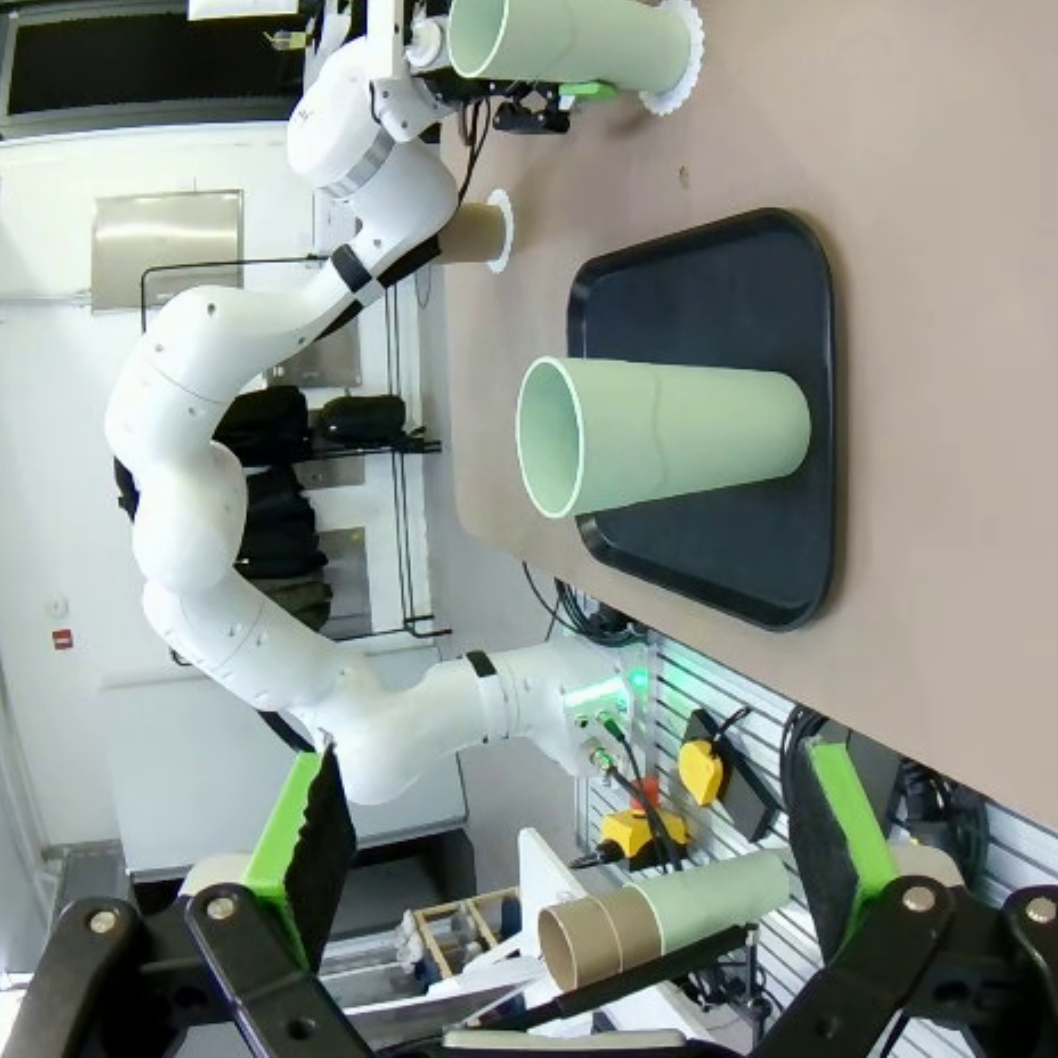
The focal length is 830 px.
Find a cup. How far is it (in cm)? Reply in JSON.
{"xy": [614, 432], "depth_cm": 40.9}
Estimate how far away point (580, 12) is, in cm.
48.1
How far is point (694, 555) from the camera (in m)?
0.61
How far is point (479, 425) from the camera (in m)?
1.02
